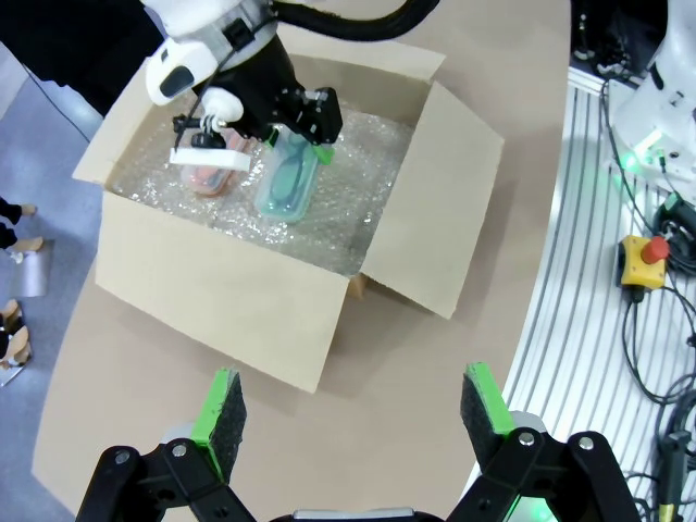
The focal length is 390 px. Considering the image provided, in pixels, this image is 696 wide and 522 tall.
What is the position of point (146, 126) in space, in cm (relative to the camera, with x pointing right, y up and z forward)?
(-27.7, 19.3, 47.2)

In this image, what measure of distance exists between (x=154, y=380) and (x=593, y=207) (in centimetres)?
74.9

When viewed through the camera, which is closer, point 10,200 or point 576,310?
point 576,310

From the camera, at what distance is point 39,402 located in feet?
4.67

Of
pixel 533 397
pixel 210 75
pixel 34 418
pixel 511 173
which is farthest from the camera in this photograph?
pixel 34 418

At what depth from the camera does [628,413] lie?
0.50m

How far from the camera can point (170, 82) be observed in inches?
11.05

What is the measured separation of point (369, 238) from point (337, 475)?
27.8 cm

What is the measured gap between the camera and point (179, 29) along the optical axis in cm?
24.8

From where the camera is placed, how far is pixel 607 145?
0.63m

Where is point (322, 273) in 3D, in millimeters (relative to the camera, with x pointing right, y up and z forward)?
(-23, -6, 369)

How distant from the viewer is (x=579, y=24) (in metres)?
1.29

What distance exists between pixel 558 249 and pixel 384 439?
1.392ft

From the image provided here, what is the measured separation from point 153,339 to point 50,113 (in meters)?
2.55

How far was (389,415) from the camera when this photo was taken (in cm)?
41.9

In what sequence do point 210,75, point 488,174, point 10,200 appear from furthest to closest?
point 10,200, point 488,174, point 210,75

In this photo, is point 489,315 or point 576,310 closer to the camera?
point 489,315

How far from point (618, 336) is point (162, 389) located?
2.265ft

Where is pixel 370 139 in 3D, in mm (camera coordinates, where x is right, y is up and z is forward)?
(30, 168, 503)

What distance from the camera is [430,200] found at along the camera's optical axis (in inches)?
15.44

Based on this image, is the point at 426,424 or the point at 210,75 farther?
the point at 426,424

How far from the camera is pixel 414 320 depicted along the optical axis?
0.45 metres
